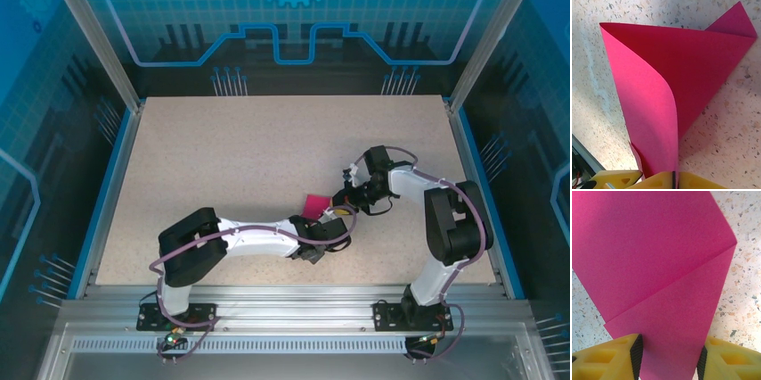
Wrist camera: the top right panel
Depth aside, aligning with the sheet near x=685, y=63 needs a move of four millimetres to the right and forty-two millimetres up.
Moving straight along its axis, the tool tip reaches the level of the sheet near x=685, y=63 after thirty millimetres.
